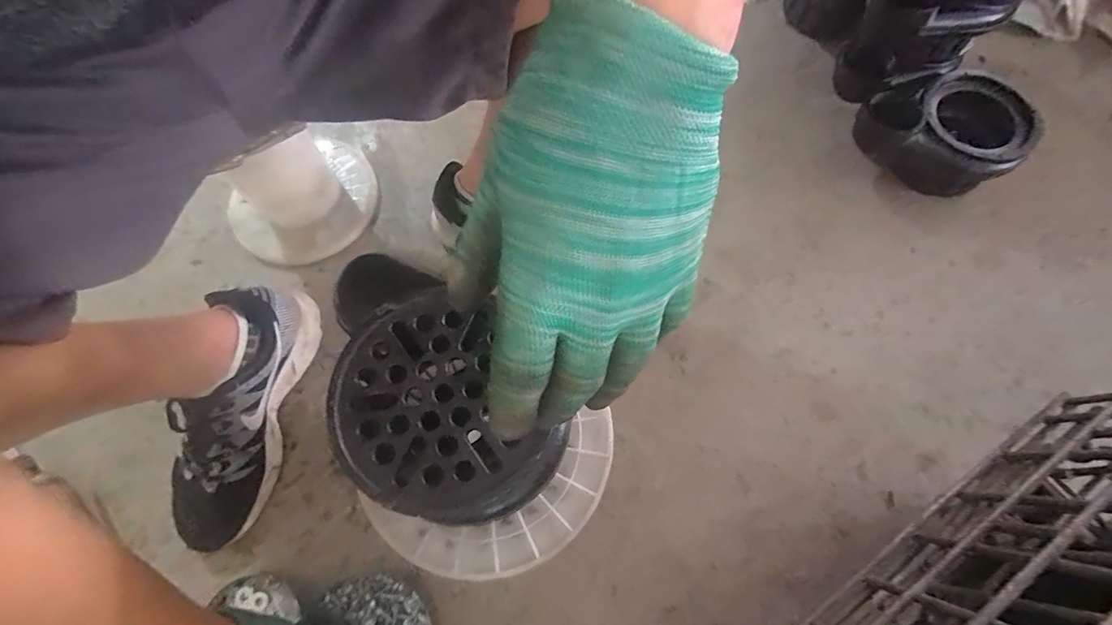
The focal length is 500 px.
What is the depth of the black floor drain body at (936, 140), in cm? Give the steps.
Endpoints: (851, 131), (1043, 131)
Real size ≈ 26.3 cm
Size in the image = 1043 − 851 = 192 px
Depth = focal length × real size / size in the image = 500 × 26.3 / 192 = 68.5 cm
